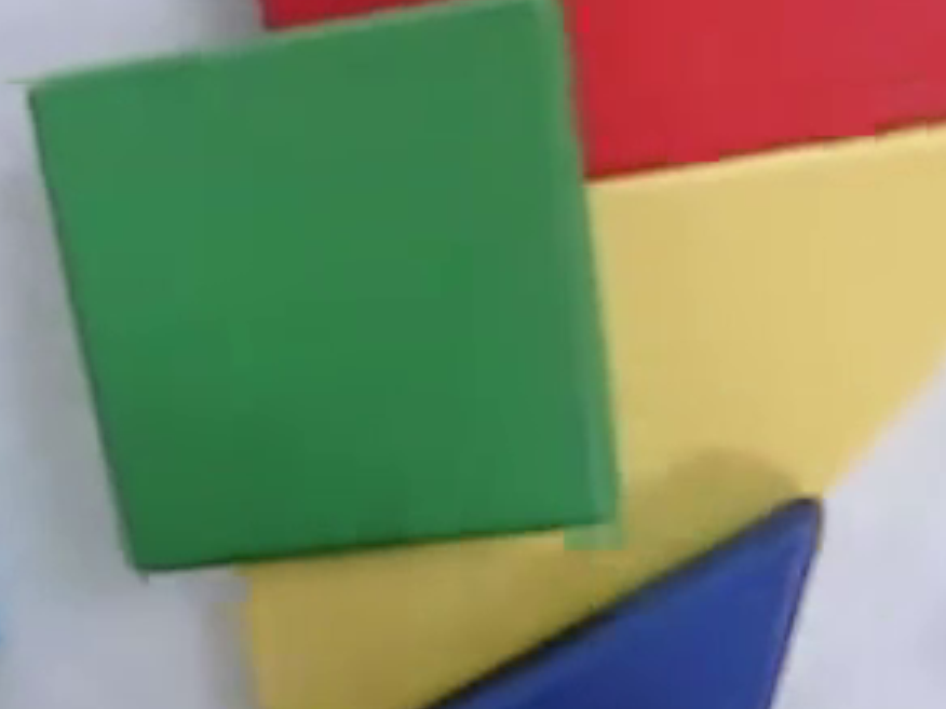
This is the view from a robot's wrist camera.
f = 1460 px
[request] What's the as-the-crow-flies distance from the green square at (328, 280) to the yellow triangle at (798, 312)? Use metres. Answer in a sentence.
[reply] The distance separating the green square at (328, 280) and the yellow triangle at (798, 312) is roughly 0.03 metres.
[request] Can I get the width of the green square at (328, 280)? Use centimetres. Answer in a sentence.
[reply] The true width of the green square at (328, 280) is 3 centimetres.
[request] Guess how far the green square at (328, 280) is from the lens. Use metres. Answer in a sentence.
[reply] From where the picture was taken, the green square at (328, 280) is about 0.09 metres away.
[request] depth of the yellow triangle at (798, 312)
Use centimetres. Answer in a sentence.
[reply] Along the camera's viewing axis, the yellow triangle at (798, 312) is 10 centimetres out.
